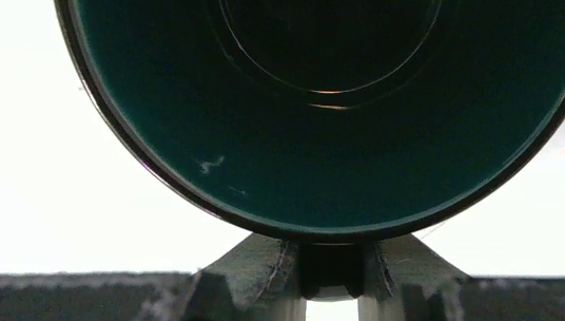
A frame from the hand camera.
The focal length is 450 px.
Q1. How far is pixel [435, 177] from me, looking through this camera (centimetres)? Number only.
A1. 10.1

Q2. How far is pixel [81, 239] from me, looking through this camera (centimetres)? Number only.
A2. 19.7

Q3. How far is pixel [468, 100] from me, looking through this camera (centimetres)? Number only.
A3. 11.7

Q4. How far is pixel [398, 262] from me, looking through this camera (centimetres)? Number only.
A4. 8.3

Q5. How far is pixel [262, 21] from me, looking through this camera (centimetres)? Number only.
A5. 14.9

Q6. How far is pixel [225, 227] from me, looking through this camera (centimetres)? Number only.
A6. 19.7

